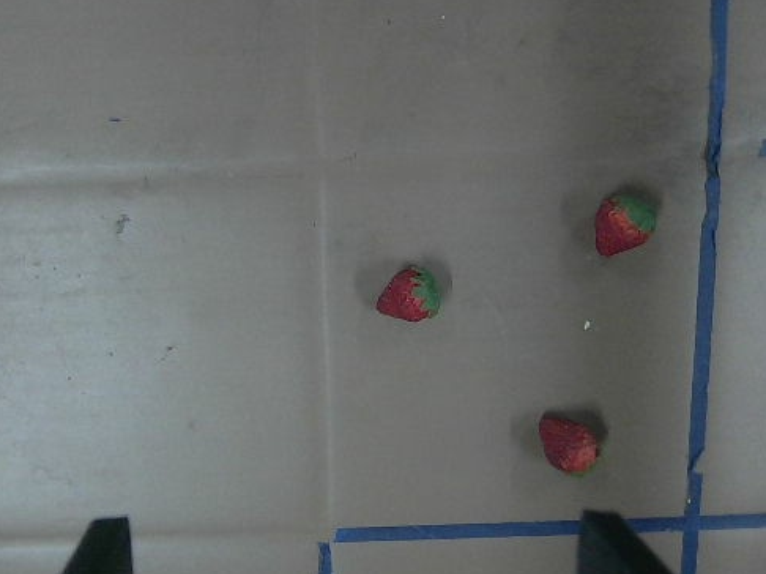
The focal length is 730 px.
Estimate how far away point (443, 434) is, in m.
0.462
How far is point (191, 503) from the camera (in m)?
0.472
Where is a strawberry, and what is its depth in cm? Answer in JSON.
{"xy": [410, 298], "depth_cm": 41.8}
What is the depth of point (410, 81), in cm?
42.4
